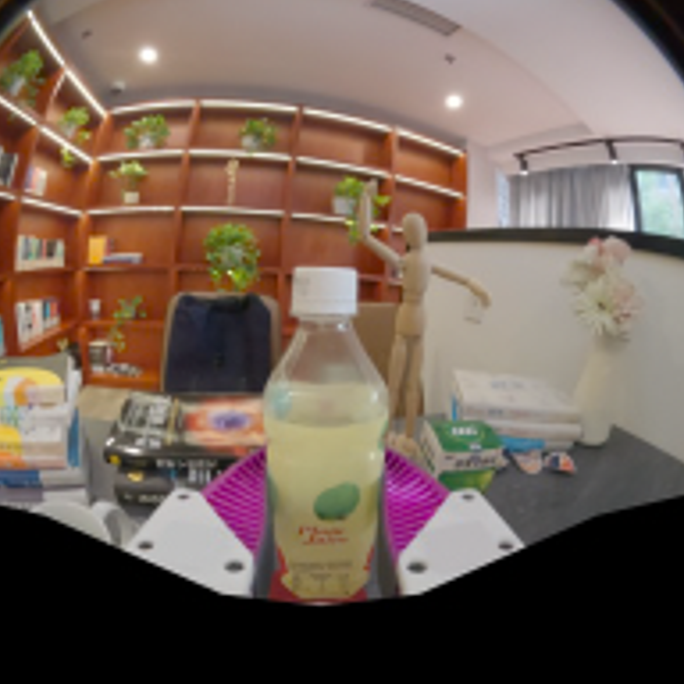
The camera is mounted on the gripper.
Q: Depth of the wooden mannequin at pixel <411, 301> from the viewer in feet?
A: 1.2
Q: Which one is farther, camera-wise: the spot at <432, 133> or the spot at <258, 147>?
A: spot at <432, 133>
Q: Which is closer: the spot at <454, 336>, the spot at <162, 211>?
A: spot at <454, 336>
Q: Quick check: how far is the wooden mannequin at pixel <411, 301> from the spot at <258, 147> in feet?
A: 7.2
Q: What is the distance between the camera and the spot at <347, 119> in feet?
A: 6.7
